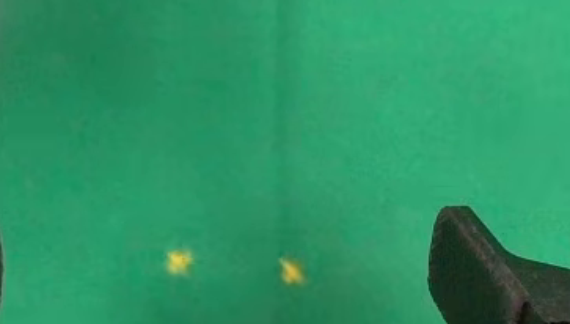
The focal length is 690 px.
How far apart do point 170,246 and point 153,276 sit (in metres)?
0.02

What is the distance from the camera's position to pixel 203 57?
1.334 feet

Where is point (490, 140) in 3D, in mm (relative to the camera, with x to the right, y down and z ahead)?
(114, -11, 412)

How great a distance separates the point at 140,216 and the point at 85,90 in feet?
0.27

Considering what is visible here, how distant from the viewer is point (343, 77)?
413mm

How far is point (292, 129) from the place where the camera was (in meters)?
0.40

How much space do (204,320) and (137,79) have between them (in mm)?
145

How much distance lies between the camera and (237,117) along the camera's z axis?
0.40 meters

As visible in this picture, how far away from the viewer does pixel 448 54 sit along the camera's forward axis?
423 millimetres

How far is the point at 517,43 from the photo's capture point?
429mm

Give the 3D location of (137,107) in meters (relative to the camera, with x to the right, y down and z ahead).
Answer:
(-0.087, -0.032, 0.396)

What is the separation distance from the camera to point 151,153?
1.280 ft

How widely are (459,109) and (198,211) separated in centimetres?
16.1

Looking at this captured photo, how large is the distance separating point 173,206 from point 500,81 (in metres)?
0.20

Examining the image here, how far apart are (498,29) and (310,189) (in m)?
0.15

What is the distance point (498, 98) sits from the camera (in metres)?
0.42

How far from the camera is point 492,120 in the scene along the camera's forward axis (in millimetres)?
415

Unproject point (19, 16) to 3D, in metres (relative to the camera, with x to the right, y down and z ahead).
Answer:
(-0.162, -0.089, 0.402)
